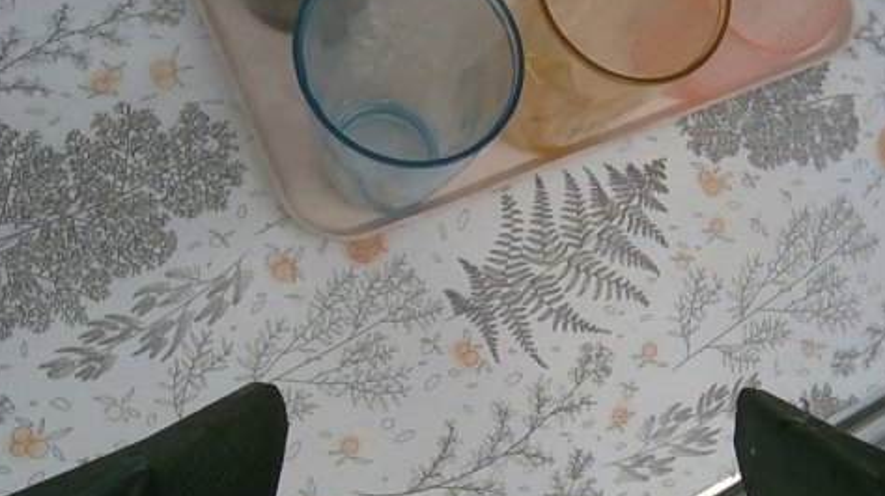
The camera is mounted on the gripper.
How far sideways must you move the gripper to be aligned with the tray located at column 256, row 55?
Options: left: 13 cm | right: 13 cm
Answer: left: 13 cm
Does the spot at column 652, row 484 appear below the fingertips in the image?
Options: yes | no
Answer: yes
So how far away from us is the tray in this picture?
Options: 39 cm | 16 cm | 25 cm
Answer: 39 cm
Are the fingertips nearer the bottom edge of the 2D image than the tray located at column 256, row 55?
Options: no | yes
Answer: yes
